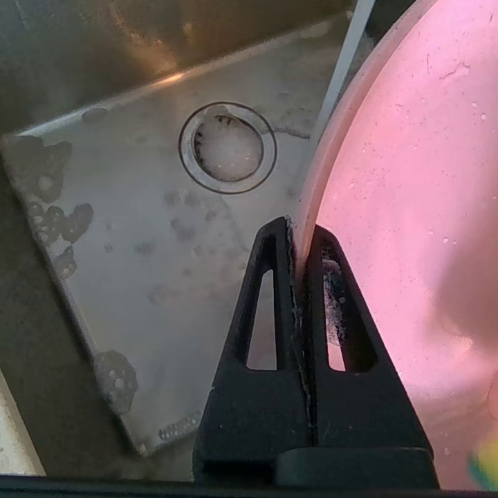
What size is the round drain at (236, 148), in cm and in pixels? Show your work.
Actual size ≈ 11.7 cm
Edge pixels: (179, 148), (276, 148)
Size in the image = 276 - 179 = 97 px
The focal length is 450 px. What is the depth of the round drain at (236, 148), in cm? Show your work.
Depth = focal length × actual size / size in the image = 450 × 11.7 / 97 = 54.3 cm
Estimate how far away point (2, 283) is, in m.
0.340
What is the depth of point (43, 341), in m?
0.371
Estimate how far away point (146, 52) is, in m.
0.492
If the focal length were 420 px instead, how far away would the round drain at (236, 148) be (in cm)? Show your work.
Depth = focal length × actual size / size in the image = 420 × 11.7 / 97 = 50.7 cm
